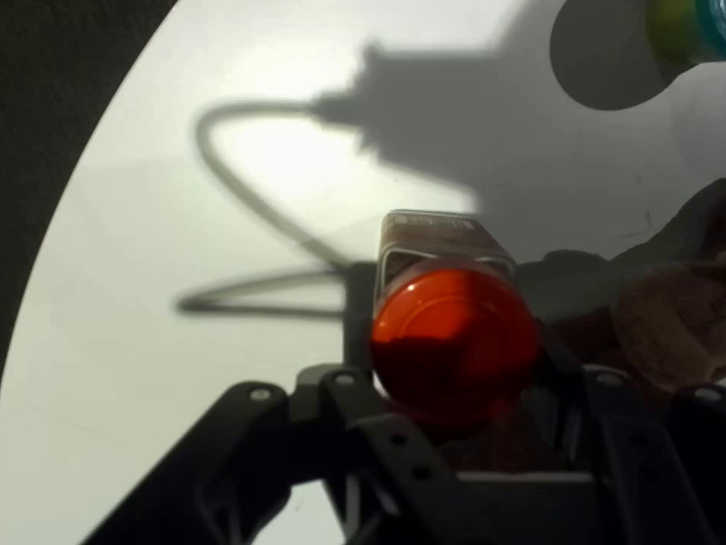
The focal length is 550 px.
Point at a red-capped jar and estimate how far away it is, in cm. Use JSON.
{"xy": [453, 330], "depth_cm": 14.6}
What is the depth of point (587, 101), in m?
0.23
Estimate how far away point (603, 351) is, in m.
0.20
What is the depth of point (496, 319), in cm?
14.5
